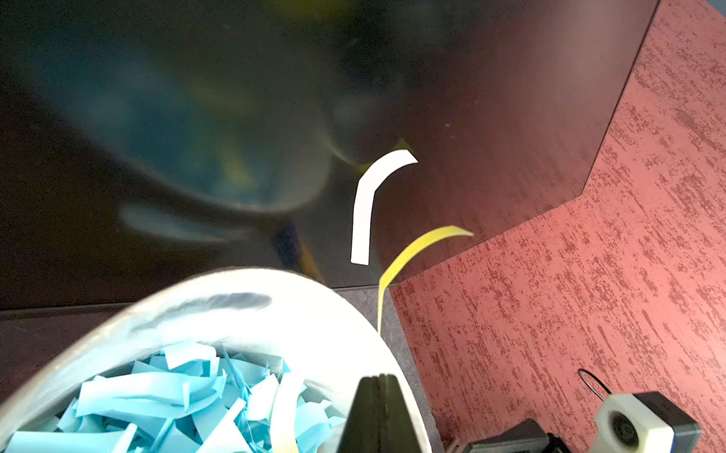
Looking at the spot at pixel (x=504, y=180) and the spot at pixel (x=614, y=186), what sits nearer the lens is the spot at pixel (x=504, y=180).
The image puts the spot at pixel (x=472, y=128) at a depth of 167 mm.
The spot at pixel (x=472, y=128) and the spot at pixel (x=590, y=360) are 732 mm apart.
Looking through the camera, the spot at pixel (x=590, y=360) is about 638 mm away.
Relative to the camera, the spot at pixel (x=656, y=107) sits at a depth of 609 mm.
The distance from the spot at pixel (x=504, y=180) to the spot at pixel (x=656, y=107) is 659 mm.
